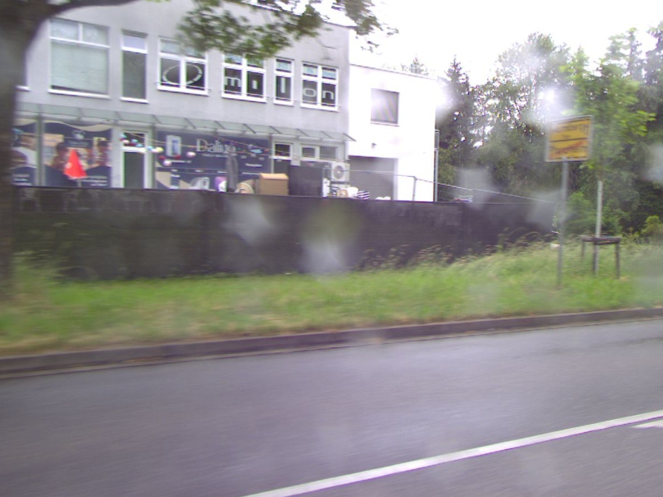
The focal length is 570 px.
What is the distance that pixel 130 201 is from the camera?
12186 mm

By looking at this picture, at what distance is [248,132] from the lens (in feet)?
80.5

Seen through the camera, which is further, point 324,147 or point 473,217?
point 324,147

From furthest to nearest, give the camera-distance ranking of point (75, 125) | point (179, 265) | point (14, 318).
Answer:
point (75, 125)
point (179, 265)
point (14, 318)

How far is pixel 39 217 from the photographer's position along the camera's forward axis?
453 inches

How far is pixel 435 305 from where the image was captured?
24.9ft

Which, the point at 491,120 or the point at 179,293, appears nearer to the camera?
the point at 179,293

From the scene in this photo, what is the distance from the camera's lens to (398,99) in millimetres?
30932

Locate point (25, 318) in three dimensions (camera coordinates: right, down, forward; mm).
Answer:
(-3219, 706, 6518)

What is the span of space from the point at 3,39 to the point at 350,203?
340 inches

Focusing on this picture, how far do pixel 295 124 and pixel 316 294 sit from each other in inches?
728

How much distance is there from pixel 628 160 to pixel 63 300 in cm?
5615

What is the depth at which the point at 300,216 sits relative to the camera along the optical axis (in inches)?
542

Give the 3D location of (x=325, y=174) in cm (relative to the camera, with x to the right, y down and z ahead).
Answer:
(-21, -323, 2589)

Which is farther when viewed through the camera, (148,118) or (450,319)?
(148,118)

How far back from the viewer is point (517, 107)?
62006 mm

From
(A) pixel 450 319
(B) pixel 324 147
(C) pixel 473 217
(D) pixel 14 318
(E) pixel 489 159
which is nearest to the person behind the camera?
(D) pixel 14 318

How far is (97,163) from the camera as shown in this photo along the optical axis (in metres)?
21.9

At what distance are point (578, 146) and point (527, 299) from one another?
2748mm

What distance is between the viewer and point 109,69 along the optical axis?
21.8 meters

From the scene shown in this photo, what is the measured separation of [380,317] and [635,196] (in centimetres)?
5306

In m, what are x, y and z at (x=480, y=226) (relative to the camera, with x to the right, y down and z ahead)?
(4.25, -0.59, 15.99)

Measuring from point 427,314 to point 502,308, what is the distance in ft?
3.95
